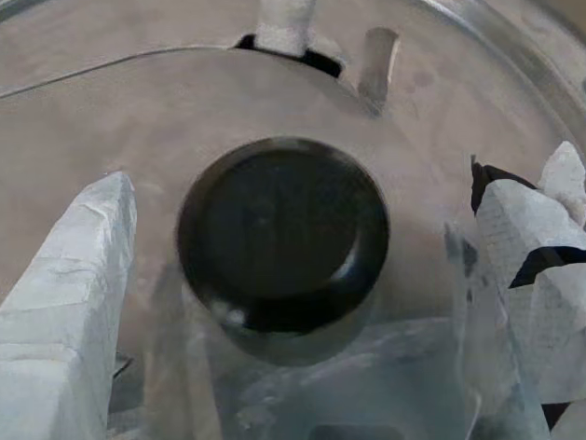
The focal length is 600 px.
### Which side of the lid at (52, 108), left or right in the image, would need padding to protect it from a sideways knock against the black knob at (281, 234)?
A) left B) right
B) right

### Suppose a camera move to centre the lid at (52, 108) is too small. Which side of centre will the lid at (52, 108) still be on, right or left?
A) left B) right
A) left

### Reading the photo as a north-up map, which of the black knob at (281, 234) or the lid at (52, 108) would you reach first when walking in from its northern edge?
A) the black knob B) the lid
B) the lid

